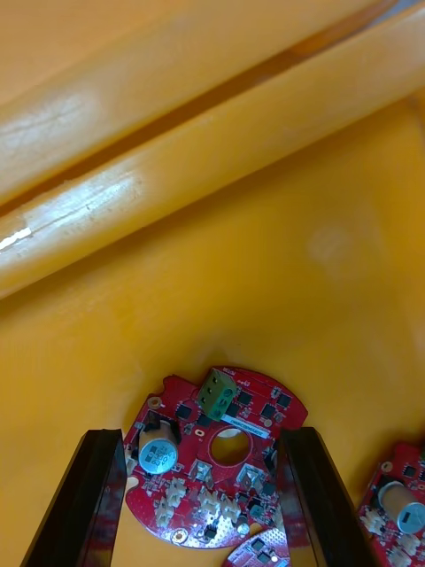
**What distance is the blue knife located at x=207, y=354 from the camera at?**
There isn't a blue knife in this view.

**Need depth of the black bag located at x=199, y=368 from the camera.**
I don't see a black bag.

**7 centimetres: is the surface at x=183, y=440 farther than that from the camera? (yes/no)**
yes

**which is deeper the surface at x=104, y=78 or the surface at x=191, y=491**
the surface at x=191, y=491

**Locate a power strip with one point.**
I can't tell, because I don't see any power strip.

